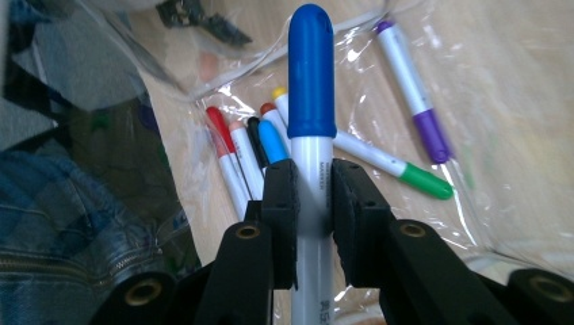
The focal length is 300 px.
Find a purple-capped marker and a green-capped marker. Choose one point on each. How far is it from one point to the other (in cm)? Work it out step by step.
Purple-capped marker: pixel (412, 84), depth ≈ 25.2 cm
Green-capped marker: pixel (395, 165), depth ≈ 24.7 cm
Offset in the image plane ≈ 7.1 cm
Depth offset = 25.2 - 24.7 = 0.5 cm
Total distance = √(offset in the image plane² + depth offset²) = √(7.1² + 0.5²) = 7.1 cm
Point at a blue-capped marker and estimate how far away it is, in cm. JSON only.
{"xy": [312, 75], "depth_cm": 10.6}
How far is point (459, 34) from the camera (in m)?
0.268
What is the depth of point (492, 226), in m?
0.254
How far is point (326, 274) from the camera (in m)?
0.102
